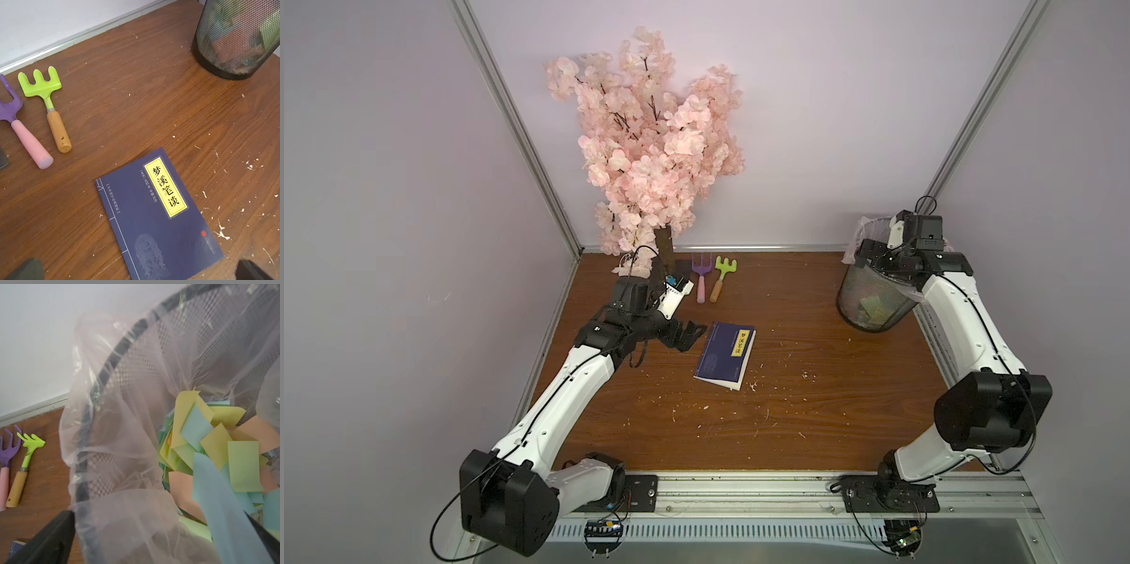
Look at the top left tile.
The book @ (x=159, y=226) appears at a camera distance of 309 millimeters.
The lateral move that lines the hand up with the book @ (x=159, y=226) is 31 millimeters right.
